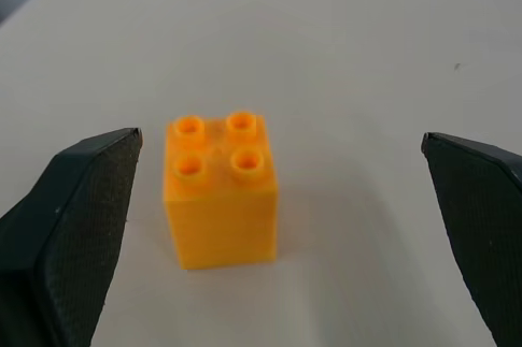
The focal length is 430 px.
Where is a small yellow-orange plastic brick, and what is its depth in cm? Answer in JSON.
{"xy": [221, 190], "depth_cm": 11.2}
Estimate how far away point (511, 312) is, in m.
0.068
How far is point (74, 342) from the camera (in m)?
0.065
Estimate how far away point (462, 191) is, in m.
0.084
